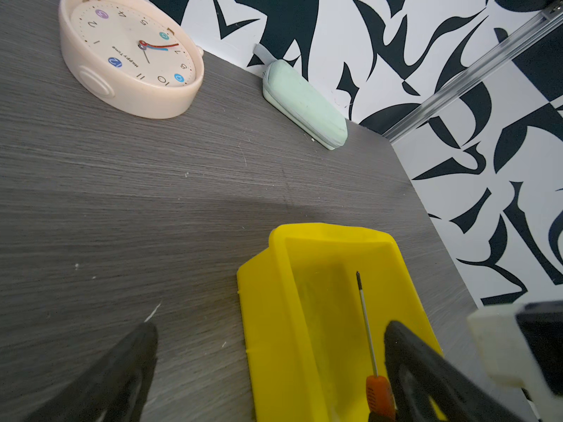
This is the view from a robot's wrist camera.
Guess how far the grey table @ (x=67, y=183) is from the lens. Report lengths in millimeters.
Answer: 160 mm
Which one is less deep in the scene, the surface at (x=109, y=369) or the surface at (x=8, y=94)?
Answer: The surface at (x=109, y=369)
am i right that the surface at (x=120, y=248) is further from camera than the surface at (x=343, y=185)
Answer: No
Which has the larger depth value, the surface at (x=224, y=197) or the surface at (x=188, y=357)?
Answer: The surface at (x=224, y=197)
